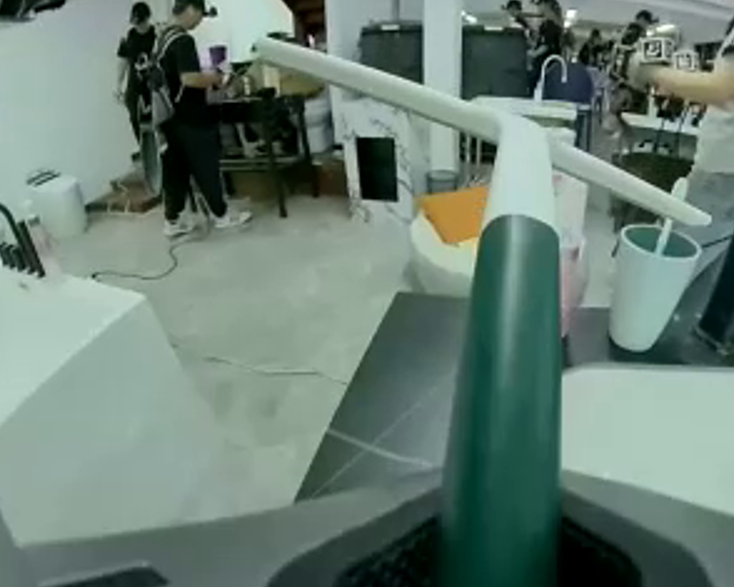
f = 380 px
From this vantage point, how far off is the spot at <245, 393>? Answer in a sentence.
The range from the camera to the spot at <245, 393> is 156 centimetres.
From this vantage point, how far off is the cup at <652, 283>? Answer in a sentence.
The range from the camera to the cup at <652, 283> is 27 centimetres.
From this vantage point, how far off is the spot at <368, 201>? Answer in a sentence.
The range from the camera to the spot at <368, 201> is 265 centimetres.
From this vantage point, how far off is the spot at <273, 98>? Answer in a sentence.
The range from the camera to the spot at <273, 98> is 268 centimetres.
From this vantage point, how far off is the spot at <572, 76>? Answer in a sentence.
The range from the camera to the spot at <572, 76> is 228 centimetres.
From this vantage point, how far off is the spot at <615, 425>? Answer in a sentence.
The range from the camera to the spot at <615, 425> is 27 centimetres.
